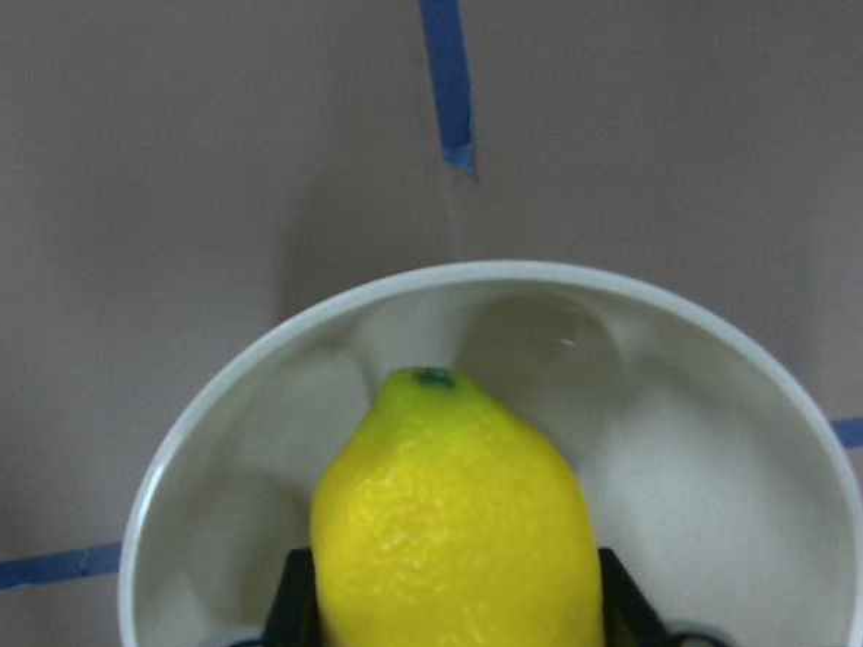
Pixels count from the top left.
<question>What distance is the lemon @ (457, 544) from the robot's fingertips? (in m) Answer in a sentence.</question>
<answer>The gap from the gripper tips to the lemon @ (457, 544) is around 0.039 m.</answer>
